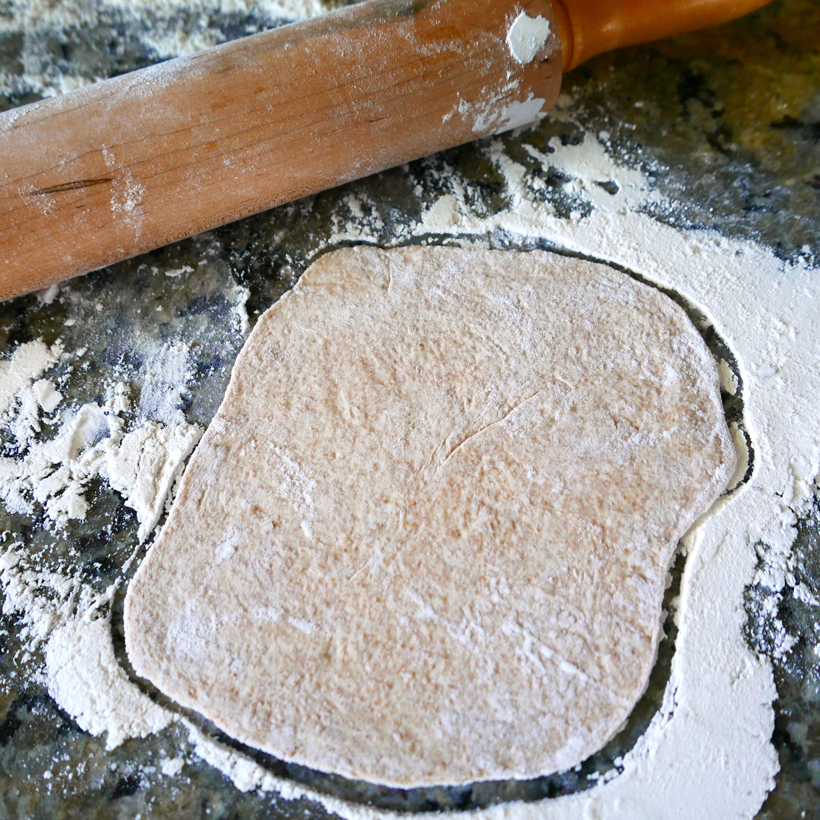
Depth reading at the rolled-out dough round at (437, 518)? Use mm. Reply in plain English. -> That's 280 mm.
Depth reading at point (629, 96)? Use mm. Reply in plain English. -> That's 352 mm.
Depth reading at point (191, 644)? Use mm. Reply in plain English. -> That's 274 mm.
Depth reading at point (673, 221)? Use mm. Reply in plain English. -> That's 327 mm.
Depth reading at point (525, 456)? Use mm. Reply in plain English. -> That's 287 mm.
